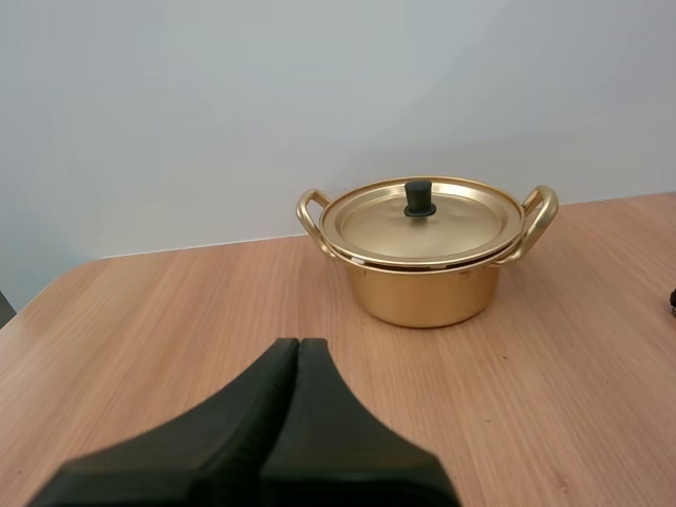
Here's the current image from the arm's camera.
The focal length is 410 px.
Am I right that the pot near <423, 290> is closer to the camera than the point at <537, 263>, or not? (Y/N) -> Y
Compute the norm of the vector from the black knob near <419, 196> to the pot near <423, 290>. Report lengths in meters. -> About 0.079m
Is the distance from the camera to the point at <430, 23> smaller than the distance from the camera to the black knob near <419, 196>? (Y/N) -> N
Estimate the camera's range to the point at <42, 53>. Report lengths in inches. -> About 15.4in
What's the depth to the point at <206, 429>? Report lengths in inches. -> About 2.6in
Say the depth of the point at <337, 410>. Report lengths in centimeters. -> About 7.6cm
